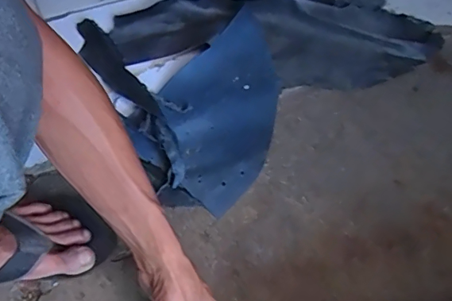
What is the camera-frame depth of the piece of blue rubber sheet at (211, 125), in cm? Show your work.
Edge pixels: (217, 35), (219, 215)
Real size across the line of sight ≈ 28.0 cm
Size in pixels = √((219 - 217)² + (215 - 35)²) = 180 px
Focal length ≈ 480 px
Depth = focal length · real size / size in pixels = 480 · 28.0 / 180 = 74.7 cm
